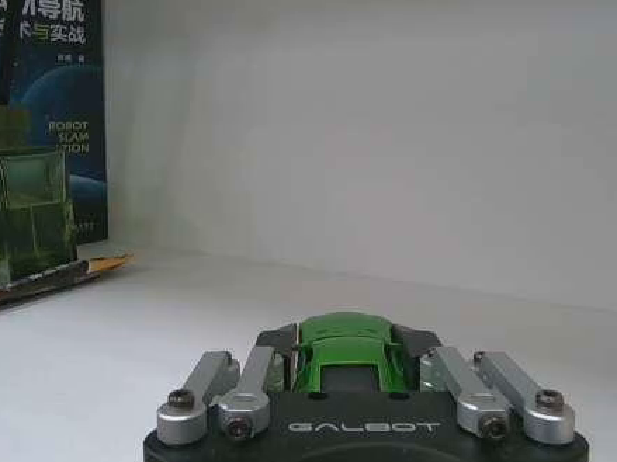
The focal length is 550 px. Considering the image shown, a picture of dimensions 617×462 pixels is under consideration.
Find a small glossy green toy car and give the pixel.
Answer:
(352,350)

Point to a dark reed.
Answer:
[14, 14]

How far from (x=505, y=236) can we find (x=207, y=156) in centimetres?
22.1

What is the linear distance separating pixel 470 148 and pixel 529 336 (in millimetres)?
107

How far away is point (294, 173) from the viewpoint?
14.49 inches

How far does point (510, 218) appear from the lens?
29.4 cm

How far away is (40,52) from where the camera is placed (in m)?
0.412

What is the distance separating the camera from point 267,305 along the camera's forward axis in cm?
30.4

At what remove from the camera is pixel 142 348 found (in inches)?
9.98

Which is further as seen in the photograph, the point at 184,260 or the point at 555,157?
the point at 184,260

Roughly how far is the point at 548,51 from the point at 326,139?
0.138 metres

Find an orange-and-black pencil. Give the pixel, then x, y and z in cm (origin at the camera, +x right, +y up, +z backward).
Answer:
[3, 289], at (-17.5, -3.4, -31.9)

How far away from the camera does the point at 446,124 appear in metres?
0.304

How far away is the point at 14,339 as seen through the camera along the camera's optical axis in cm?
27.0

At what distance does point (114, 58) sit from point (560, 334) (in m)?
0.385

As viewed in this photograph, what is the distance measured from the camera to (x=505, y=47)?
10.98 inches

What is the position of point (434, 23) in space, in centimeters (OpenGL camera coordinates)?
(7.0, 11.4, -29.7)

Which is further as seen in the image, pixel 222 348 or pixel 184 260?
pixel 184 260

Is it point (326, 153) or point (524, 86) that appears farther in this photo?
point (326, 153)

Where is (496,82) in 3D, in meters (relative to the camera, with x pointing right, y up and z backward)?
(0.099, 0.079, -0.285)
